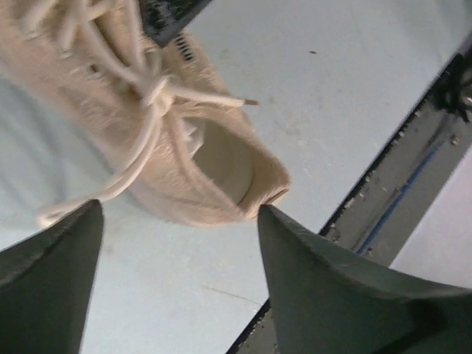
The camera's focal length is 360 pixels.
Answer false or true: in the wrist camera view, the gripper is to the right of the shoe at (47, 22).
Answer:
True
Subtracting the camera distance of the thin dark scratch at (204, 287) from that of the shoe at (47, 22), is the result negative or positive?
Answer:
Negative
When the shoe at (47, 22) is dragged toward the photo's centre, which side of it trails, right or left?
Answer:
Left
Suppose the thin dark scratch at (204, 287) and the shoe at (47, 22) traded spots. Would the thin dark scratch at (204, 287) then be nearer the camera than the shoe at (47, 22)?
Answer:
Yes
